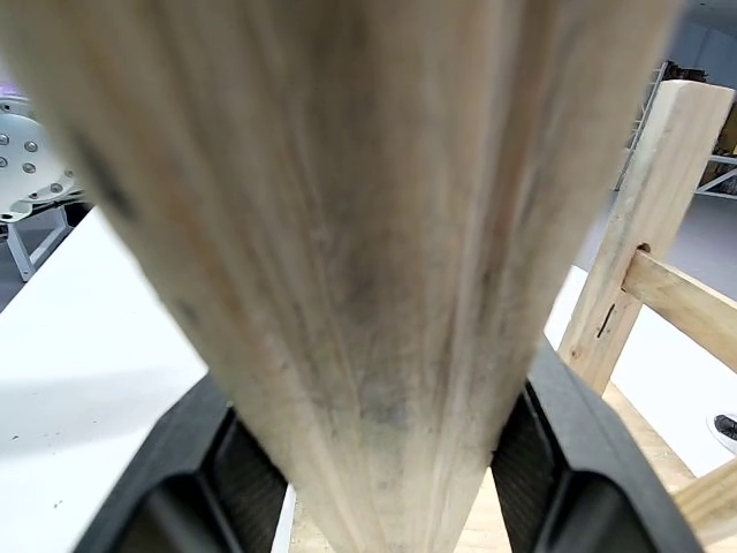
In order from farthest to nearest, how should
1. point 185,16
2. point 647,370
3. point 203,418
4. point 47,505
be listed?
point 647,370
point 47,505
point 203,418
point 185,16

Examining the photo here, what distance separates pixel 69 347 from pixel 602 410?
389 mm

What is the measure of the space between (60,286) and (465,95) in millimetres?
495

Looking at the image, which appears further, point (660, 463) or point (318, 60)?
point (660, 463)

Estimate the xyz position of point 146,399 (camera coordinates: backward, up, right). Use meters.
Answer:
(-0.257, -0.077, -0.171)

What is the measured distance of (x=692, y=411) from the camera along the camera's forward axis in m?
0.276

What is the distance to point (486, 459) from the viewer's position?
0.239ft

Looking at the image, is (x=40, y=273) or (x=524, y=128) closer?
(x=524, y=128)

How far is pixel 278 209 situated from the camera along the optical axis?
0.043 m

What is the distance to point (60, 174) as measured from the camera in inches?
7.88

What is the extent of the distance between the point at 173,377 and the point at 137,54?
0.294 meters

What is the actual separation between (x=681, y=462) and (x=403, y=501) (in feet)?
0.876

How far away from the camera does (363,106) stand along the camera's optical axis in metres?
0.038

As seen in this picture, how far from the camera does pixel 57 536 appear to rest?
177mm

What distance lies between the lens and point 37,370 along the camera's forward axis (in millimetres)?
275

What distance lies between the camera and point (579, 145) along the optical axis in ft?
0.139

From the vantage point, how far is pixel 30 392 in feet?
0.842

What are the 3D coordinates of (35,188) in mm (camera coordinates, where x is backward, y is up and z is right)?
(-199, 61, -199)

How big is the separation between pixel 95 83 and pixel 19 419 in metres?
0.316

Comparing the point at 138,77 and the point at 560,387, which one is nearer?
the point at 138,77

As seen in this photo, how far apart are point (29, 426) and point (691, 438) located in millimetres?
465

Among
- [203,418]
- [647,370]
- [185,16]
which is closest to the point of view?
[185,16]

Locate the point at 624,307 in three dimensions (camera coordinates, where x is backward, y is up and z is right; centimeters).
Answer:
(-22.7, -0.8, 15.8)
